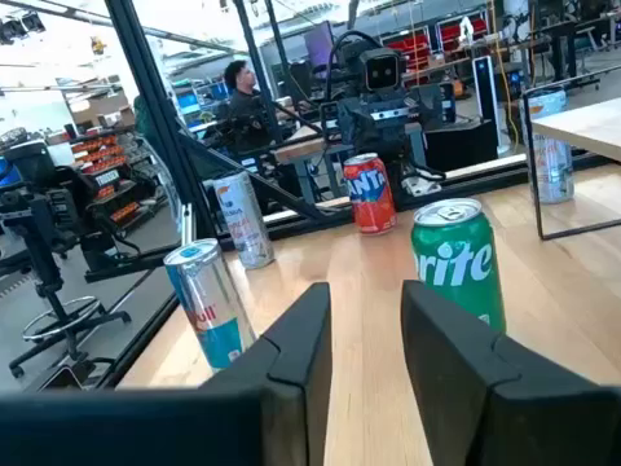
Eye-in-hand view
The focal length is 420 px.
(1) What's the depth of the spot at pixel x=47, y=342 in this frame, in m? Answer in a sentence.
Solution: The spot at pixel x=47, y=342 lies at roughly 2.702 m from the camera.
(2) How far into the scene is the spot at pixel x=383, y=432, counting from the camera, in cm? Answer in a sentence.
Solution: From the viewpoint of this photo, the spot at pixel x=383, y=432 is 30.6 cm away.
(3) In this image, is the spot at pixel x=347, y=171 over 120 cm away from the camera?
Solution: No.
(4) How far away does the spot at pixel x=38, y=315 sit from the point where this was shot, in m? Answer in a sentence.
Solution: From the viewpoint of this photo, the spot at pixel x=38, y=315 is 3.375 m away.
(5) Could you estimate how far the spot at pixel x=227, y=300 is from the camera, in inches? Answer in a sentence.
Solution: Along the camera's viewing axis, the spot at pixel x=227, y=300 is 15.4 in out.
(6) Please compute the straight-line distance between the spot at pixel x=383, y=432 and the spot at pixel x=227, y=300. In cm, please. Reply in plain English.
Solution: Straight-line distance, the spot at pixel x=383, y=432 to the spot at pixel x=227, y=300: 17.7 cm.
